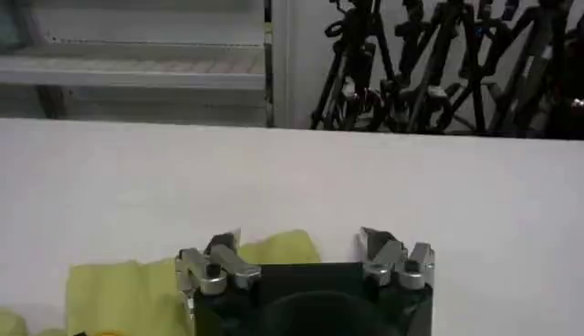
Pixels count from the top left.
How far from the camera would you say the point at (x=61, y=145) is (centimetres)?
33.6cm
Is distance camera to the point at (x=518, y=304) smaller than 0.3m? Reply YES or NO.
YES
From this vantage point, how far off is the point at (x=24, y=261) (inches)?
7.9in
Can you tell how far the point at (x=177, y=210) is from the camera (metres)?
0.249m
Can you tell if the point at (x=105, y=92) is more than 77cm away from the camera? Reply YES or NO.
YES
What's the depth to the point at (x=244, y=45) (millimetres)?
1096mm
